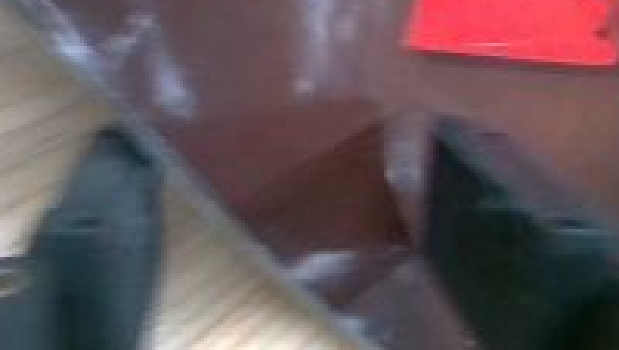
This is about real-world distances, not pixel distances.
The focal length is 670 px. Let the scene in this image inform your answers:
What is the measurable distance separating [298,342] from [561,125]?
80mm

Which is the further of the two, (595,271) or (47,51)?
(47,51)

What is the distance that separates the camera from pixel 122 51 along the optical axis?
0.090 meters

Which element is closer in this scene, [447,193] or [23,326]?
[23,326]

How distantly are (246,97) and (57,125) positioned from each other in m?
0.035

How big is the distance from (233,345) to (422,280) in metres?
0.032

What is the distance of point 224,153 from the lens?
0.098 metres

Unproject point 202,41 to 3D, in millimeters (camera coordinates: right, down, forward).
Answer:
(-16, -19, 96)

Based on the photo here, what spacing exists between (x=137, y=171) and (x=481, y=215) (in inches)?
1.64

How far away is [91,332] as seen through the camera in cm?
6.8

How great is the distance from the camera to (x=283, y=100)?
4.05 inches

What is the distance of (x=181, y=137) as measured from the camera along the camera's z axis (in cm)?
9.5

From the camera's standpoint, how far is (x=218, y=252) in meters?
0.110

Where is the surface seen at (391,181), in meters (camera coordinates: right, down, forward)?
(0.013, 0.001, 0.111)

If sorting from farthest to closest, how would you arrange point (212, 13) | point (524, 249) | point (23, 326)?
1. point (212, 13)
2. point (524, 249)
3. point (23, 326)

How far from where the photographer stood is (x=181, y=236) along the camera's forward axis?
0.111 metres

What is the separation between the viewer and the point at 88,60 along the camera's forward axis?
0.088 meters

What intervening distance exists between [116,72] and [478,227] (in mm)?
51

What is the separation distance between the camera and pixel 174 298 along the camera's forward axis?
109 mm

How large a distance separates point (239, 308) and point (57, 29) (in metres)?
0.055

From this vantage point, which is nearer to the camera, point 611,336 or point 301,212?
point 611,336

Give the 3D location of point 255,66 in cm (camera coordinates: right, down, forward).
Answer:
(-0.8, -1.6, 10.1)

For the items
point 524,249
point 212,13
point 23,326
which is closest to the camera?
point 23,326
